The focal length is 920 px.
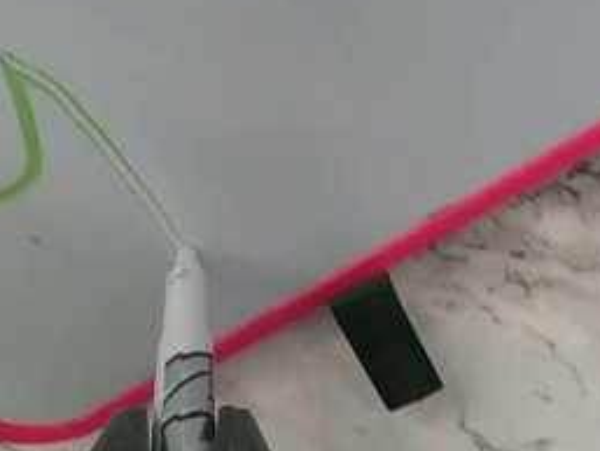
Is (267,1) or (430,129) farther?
(430,129)

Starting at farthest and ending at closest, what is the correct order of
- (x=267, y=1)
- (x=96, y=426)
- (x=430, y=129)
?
(x=96, y=426) → (x=430, y=129) → (x=267, y=1)

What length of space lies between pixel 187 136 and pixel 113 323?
0.04 metres

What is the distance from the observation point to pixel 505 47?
0.18 meters

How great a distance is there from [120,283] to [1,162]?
0.04 meters

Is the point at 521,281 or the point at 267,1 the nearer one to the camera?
the point at 267,1

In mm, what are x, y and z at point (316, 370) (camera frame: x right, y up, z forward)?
(4, -35, 218)

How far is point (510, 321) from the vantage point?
0.689ft

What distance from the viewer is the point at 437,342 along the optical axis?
0.21 m

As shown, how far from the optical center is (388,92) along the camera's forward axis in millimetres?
175

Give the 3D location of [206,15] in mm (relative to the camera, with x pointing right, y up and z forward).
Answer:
(-16, 35, 158)

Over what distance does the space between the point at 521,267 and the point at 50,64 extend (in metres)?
0.11

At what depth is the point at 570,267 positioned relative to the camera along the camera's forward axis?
0.21m

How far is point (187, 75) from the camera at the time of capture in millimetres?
163

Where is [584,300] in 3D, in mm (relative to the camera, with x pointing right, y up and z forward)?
(63, -17, 207)

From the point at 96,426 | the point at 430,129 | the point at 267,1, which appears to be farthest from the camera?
the point at 96,426

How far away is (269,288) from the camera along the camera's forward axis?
0.19 meters

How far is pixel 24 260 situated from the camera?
0.570ft

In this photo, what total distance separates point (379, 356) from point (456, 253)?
0.04 meters

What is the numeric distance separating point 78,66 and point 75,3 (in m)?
0.01

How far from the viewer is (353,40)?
16.7cm

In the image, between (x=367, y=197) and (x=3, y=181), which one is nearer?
(x=3, y=181)
